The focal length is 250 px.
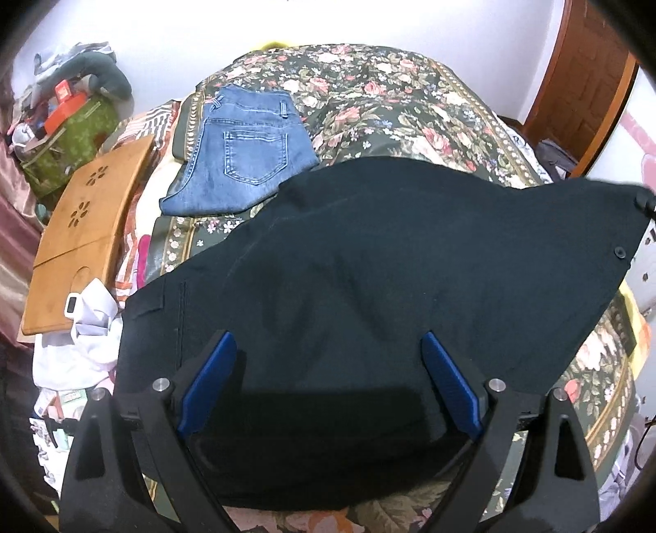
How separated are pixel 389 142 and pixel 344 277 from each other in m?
0.197

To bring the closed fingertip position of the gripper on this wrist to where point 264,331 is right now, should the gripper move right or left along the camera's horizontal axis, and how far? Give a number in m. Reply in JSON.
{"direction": "left", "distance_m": 0.039}

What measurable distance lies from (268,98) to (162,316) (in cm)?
47.2

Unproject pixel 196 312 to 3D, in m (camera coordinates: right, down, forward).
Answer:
(-0.107, 0.039, 0.182)

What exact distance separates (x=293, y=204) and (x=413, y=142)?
0.172 m

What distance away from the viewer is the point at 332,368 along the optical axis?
12.0 cm

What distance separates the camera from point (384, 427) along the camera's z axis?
0.097 metres

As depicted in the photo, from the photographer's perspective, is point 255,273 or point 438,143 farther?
point 438,143

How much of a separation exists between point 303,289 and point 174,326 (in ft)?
0.408

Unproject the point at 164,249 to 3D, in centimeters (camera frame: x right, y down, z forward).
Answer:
(-20.9, -1.9, 27.1)

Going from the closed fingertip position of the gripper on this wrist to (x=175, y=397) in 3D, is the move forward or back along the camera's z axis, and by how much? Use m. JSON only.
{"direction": "back", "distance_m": 0.070}

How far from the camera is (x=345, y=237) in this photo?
16.1cm

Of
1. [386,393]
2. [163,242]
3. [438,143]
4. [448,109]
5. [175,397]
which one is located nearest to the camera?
[175,397]

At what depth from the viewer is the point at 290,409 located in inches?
4.42

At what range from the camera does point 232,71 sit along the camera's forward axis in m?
0.490

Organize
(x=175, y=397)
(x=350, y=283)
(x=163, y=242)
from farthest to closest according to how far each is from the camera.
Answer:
1. (x=163, y=242)
2. (x=350, y=283)
3. (x=175, y=397)

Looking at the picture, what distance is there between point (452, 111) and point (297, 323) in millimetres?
574

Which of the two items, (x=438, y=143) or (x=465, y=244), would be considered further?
(x=438, y=143)

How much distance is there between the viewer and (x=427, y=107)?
1.194 feet

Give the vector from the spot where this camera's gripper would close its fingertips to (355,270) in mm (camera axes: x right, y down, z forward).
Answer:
(16, -31, 17)

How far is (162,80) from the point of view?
88.8 cm

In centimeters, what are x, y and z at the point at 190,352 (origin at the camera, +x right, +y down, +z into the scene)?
(-10.5, 6.7, 16.2)

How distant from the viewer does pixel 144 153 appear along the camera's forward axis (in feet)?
1.438

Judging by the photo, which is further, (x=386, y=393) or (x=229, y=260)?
(x=229, y=260)

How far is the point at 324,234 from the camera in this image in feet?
0.552

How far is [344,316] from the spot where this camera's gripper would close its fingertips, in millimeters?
12

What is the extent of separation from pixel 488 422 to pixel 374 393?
0.065 meters
